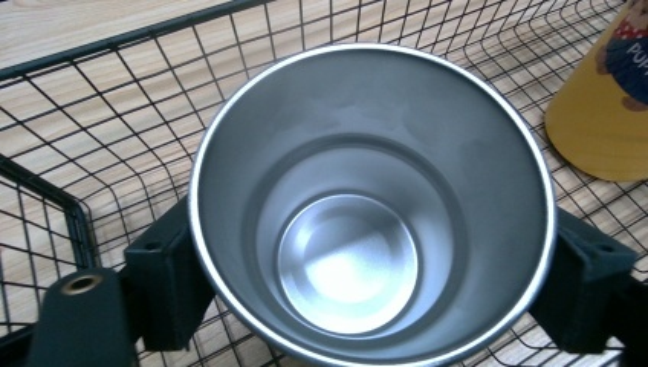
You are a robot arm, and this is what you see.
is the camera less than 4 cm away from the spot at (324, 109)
no

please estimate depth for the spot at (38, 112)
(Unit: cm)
Roughly 18.1 cm from the viewpoint.

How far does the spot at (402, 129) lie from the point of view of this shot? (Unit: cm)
That's 9.6 cm.

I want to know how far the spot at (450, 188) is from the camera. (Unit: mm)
96 mm, roughly.

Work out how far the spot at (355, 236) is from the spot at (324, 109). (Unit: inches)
It comes to 2.1 in.

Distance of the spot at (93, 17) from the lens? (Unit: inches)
It's 8.4 in away.

